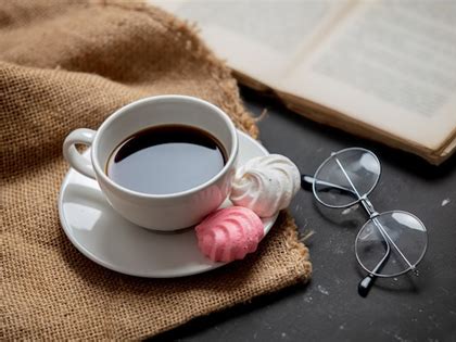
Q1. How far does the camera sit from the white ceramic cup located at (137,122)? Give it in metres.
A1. 0.794 m

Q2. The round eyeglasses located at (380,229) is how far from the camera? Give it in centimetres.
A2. 79.1 cm

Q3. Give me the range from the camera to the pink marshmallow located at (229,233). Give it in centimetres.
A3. 74.4 cm

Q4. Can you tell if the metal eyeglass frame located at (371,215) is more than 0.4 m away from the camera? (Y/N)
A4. Y

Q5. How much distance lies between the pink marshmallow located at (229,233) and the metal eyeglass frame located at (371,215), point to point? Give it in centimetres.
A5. 11.7 cm

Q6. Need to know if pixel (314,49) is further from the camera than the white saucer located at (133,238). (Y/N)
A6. Y

